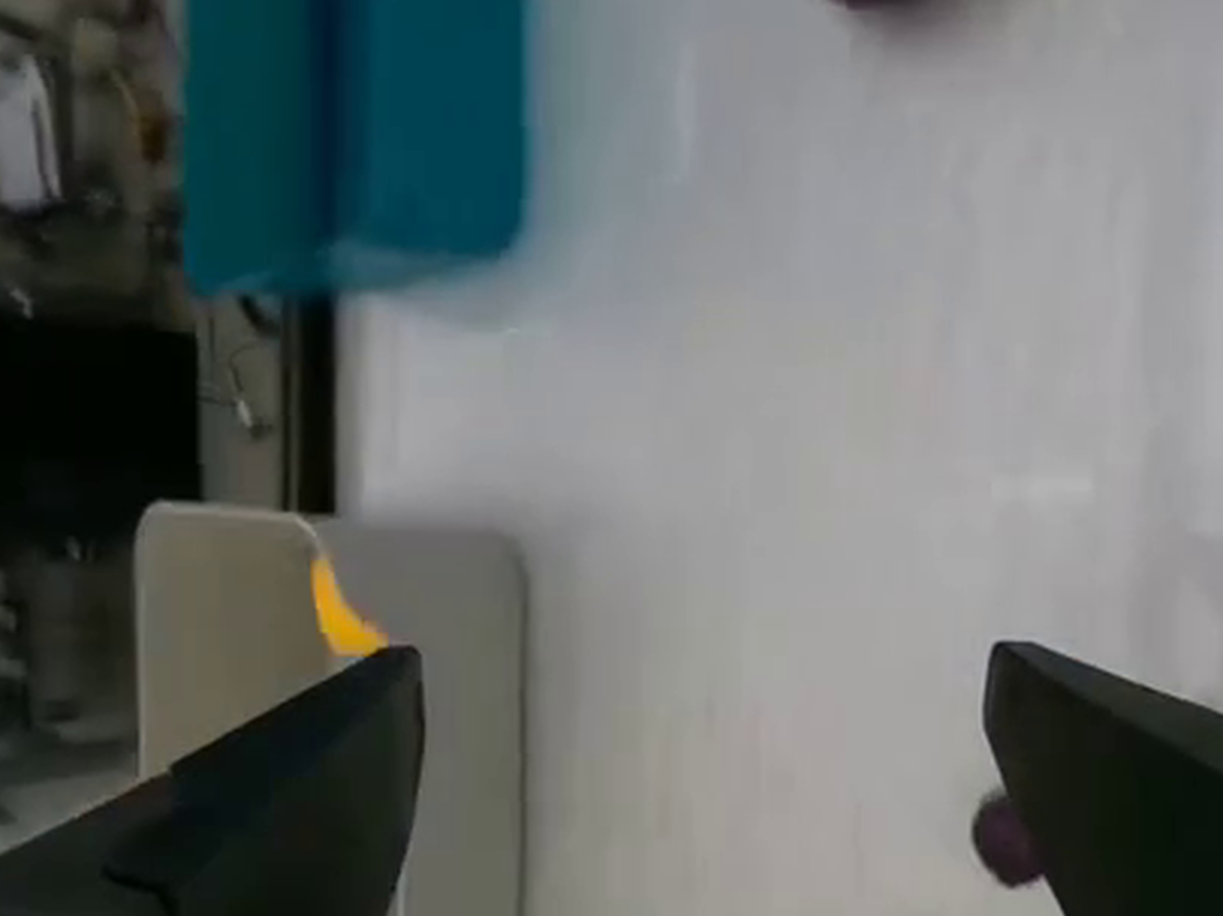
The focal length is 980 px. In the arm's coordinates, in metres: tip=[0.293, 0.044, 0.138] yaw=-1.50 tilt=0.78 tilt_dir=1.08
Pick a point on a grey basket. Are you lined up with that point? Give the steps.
Grey basket: at (462, 712)
Where the gripper would land if it went straight down: (1074, 635)
Error right in the picture: about -0.182 m
Error up in the picture: about -0.030 m
Picture right, in the arm's axes = (cos(yaw), sin(yaw)) = (cos(-1.50), sin(-1.50)) = (0.071, -0.997)
Picture up, in the arm's axes = (-sin(yaw), cos(yaw)) = (0.997, 0.071)
Move = error right * picture right + error up * picture up = -0.182 * (0.071, -0.997) + (-0.030) * (0.997, 0.071) = (-0.043, 0.179) m
New position = tip + move = (0.293, 0.044) + (-0.043, 0.179) = (0.250, 0.223) m
Distance to move = sqrt((-0.043)^2 + 0.179^2) = 0.184 m
Lined up (within 0.02 m)? 0.184 >= 0.02, so no
